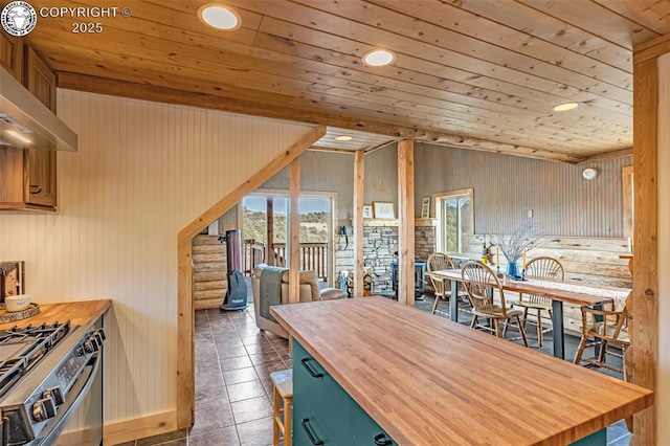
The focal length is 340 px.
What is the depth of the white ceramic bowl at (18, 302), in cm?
179.0
